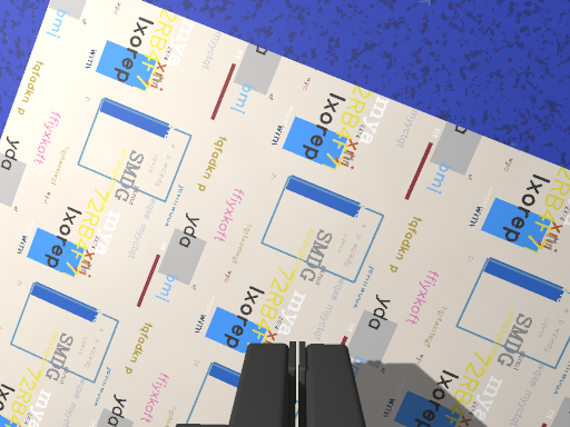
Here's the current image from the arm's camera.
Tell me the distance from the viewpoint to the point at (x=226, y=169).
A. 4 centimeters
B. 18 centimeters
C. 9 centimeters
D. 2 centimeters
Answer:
B
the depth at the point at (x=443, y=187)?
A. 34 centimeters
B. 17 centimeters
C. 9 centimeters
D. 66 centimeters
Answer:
B
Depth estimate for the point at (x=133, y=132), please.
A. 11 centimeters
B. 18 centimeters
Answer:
B
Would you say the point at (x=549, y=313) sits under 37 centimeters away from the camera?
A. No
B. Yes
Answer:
B
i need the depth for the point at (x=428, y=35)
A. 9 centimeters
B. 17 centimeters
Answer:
B
